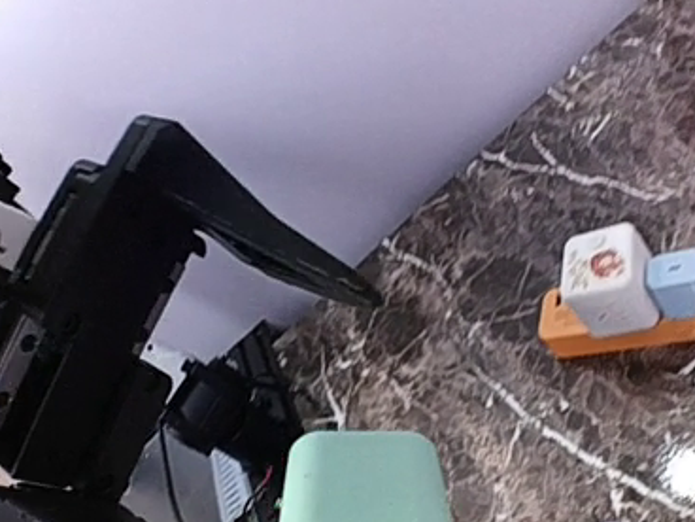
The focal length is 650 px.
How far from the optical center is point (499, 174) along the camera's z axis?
72.4cm

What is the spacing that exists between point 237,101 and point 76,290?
572 mm

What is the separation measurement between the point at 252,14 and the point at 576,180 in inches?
15.45

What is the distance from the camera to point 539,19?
779 mm

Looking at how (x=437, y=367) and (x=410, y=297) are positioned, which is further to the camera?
(x=410, y=297)

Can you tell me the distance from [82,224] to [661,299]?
14.77 inches

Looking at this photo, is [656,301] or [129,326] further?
[656,301]

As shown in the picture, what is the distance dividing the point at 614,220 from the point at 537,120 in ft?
0.731

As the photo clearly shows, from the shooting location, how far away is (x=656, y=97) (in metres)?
0.625

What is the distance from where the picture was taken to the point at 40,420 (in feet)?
0.607

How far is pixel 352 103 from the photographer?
75.7 cm

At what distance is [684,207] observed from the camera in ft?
1.687

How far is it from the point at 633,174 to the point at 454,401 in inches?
10.95

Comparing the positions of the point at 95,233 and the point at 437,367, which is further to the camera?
the point at 437,367

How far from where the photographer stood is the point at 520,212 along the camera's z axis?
656mm

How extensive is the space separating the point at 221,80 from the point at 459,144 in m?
0.311

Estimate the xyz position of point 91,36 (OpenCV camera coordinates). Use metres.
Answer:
(-0.277, -0.243, 0.638)

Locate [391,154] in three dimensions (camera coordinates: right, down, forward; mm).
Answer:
(55, -132, 797)

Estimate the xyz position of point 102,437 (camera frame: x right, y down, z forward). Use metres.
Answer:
(-0.083, 0.059, 0.202)

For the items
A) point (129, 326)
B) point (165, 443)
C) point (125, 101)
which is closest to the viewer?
point (129, 326)

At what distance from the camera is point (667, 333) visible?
0.435 meters

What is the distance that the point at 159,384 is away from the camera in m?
0.217

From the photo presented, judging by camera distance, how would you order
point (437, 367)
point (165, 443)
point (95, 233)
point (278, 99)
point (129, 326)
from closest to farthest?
point (95, 233), point (129, 326), point (437, 367), point (278, 99), point (165, 443)
